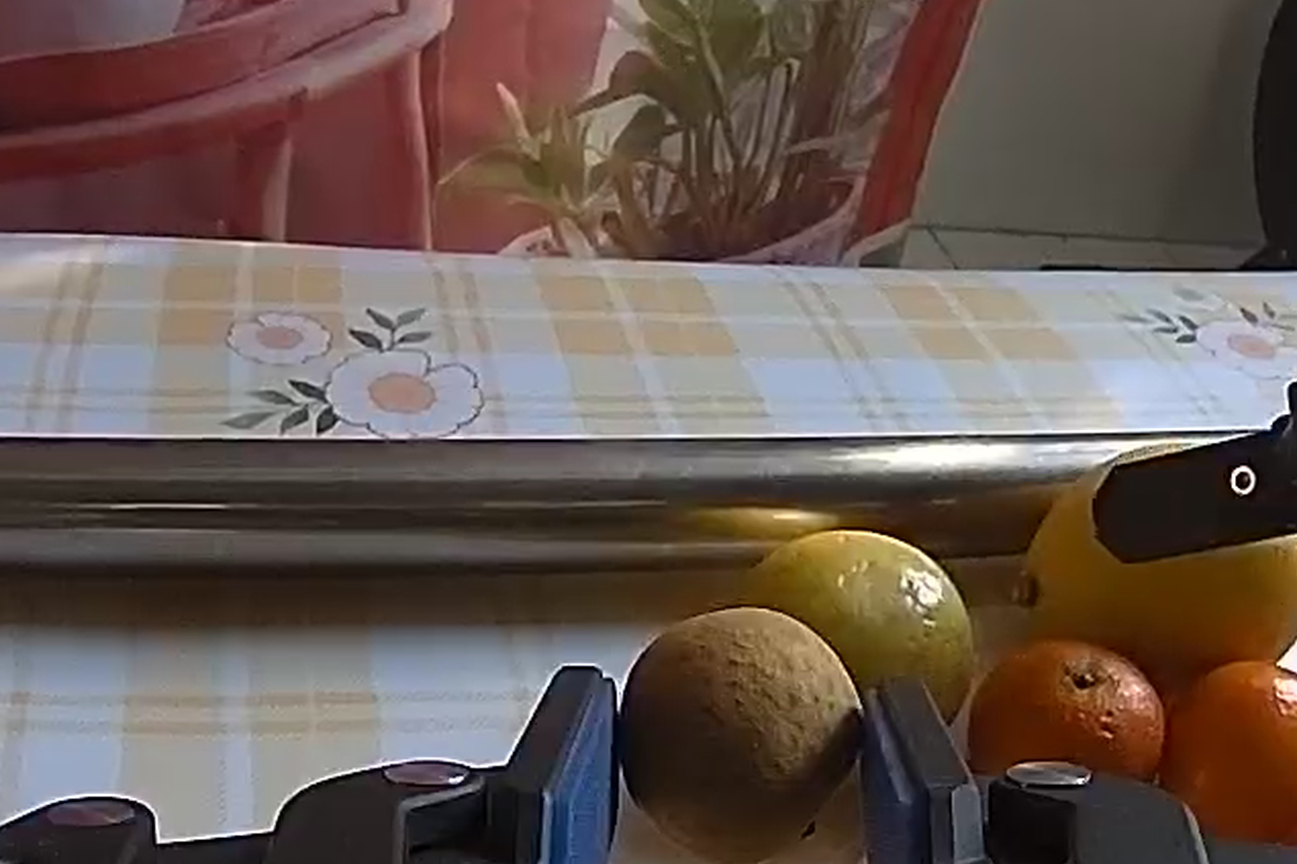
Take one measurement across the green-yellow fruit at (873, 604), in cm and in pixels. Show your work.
Real span ~ 4.4 cm
Endpoints: (785, 542), (976, 678)
Apparent span = sqrt((976 - 785)**2 + (678 - 542)**2) = 234 px
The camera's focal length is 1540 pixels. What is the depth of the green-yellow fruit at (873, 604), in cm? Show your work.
Depth = focal length * real span / apparent span = 1540 * 4.4 / 234 = 29.0 cm
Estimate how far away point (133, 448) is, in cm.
28.8
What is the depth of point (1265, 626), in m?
0.29
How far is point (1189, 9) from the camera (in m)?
1.53
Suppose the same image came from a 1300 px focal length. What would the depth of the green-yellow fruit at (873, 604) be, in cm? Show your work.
Depth = focal length * real span / apparent span = 1300 * 4.4 / 234 = 24.4 cm
